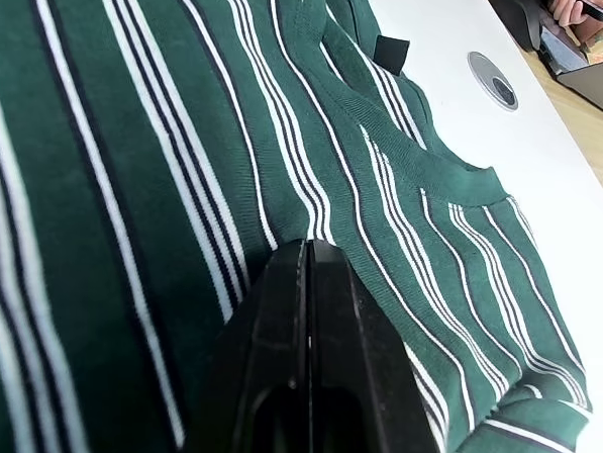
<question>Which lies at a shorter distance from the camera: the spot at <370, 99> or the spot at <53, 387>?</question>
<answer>spot at <53, 387></answer>
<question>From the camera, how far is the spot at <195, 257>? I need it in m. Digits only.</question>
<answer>0.087</answer>
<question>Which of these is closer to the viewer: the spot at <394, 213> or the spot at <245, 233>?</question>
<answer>spot at <245, 233></answer>
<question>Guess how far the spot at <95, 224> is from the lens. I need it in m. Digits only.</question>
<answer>0.083</answer>
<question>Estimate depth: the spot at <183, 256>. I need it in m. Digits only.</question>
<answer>0.086</answer>
